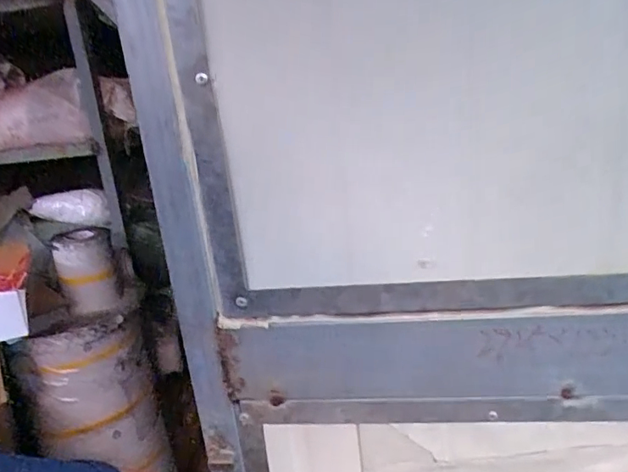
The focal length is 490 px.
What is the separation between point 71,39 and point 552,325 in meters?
1.448

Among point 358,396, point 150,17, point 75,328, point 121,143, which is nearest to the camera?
point 150,17

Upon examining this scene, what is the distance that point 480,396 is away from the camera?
1.385ft

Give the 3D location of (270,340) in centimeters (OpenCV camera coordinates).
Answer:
(-3.8, 9.2, 43.0)

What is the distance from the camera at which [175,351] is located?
5.414ft

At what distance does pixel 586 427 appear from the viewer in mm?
422

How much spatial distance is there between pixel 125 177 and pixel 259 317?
4.081 ft

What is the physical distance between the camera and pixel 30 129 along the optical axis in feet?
4.735

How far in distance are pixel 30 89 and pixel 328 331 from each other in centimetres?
139.6

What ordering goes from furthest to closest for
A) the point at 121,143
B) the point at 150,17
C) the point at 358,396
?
the point at 121,143 > the point at 358,396 > the point at 150,17

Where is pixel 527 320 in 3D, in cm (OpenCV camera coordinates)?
(17.3, 6.8, 39.6)

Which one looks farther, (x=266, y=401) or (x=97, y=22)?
(x=97, y=22)

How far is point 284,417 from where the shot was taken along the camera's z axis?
17.95 inches

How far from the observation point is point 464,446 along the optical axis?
44.2 centimetres

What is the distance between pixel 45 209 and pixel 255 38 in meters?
1.512

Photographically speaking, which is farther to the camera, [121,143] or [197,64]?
[121,143]

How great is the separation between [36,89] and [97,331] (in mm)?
728

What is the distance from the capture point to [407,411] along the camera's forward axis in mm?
438

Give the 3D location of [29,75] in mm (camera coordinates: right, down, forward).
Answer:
(-894, -501, 1540)

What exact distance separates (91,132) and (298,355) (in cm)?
124.1

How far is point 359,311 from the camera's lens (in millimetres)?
412

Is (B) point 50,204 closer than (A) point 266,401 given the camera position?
No

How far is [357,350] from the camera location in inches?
16.70
